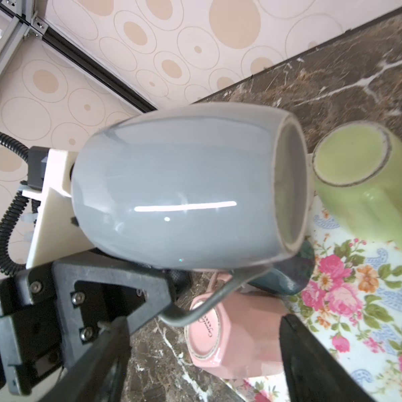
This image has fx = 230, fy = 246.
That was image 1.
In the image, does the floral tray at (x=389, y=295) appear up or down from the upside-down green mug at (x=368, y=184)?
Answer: down
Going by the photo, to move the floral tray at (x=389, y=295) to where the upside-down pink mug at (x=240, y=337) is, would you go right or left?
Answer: left
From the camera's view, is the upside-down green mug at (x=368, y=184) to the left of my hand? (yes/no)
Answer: No.
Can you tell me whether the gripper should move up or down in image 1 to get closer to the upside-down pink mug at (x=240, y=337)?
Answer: down
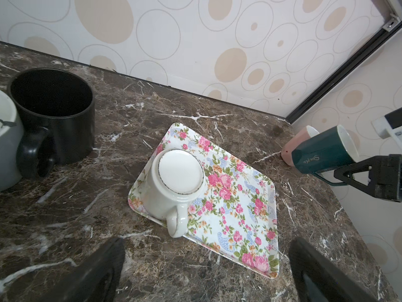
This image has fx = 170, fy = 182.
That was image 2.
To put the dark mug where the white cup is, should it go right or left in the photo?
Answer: right
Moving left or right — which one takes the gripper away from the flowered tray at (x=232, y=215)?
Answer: left
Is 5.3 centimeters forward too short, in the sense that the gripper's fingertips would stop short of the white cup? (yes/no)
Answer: Yes.
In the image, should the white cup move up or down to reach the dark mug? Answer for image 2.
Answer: up
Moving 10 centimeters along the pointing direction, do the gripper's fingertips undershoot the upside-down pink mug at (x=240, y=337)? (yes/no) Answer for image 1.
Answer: No.
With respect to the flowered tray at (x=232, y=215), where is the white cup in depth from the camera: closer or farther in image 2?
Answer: closer
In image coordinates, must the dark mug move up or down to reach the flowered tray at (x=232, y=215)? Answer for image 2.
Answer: down
